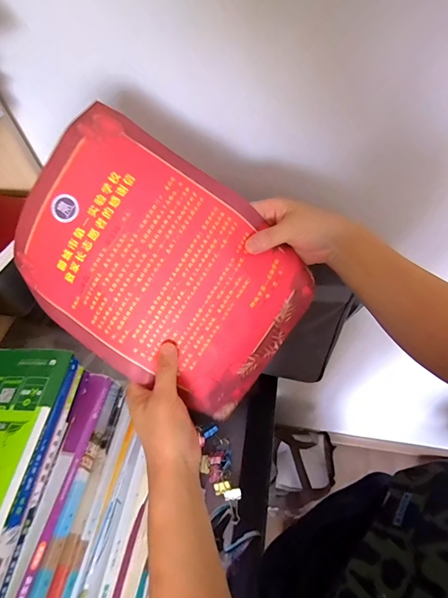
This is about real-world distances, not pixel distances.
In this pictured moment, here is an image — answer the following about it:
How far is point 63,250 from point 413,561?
0.354 meters

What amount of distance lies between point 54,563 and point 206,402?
20.0 cm

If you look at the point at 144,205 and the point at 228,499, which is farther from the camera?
the point at 228,499

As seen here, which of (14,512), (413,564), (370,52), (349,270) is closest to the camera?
(413,564)

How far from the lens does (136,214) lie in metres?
0.316

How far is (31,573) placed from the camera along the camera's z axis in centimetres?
30.5

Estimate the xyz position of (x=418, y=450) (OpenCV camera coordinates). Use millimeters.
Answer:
(707, 549, 1247)

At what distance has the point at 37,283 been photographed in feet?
1.098

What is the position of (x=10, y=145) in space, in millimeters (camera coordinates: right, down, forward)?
(-305, -219, 491)

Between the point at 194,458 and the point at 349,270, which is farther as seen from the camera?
the point at 349,270

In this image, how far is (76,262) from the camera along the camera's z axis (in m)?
0.317

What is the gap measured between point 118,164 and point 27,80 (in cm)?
27.7

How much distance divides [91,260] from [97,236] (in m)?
0.023

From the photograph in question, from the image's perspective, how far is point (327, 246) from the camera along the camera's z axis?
1.203 ft

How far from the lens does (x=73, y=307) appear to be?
329mm

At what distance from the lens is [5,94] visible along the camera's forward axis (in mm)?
458

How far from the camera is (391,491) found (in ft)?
0.882

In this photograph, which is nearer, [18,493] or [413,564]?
[413,564]

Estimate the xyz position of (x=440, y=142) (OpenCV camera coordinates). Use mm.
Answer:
(310, -224, 493)

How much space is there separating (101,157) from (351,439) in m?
1.312

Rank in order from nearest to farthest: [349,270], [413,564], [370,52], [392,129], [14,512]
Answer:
[413,564], [14,512], [349,270], [370,52], [392,129]

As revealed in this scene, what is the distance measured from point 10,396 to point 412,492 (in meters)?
0.359

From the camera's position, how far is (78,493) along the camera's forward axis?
1.162 feet
